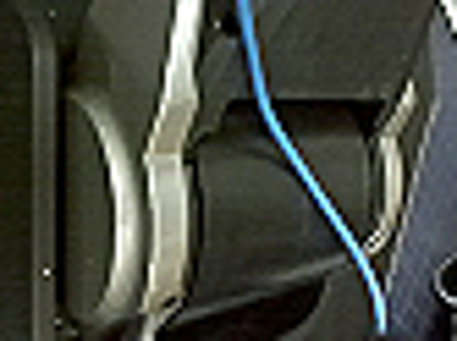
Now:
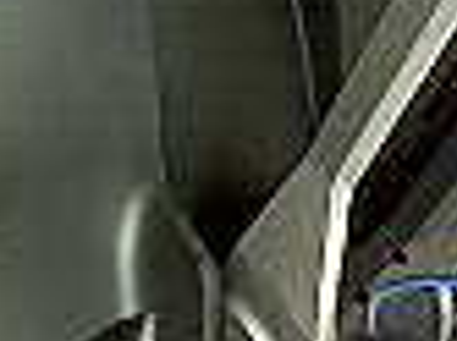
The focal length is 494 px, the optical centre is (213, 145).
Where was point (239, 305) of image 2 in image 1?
[85, 94]
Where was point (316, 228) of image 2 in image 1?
out of view
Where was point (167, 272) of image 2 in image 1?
out of view
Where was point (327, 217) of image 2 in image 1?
out of view
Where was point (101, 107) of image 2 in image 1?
out of view
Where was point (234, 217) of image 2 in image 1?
hidden
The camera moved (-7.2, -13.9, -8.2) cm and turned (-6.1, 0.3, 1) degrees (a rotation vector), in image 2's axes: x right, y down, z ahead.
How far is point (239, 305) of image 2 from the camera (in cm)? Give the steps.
Same point in image 1: (85, 94)
Lens distortion: small
Without the rotation = (85, 94) rotated by (6.1, -0.3, -1) degrees = (79, 42)
Shift in y = 42 - 305 = -263 px
Pixels from centre = 42 - 145 = -103 px
Depth = (focal length * move down - pixels from centre * move ahead) / shift = (494 * (-13.9) - (-103) * (-8.2)) / (-263) = (-6866.6 - 844.6) / (-263) = -7711.2 / (-263) = 29.3 cm
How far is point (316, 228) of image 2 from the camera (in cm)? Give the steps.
Same point in image 1: out of view, so can't triangulate
Depth by eye: about 26.0 cm
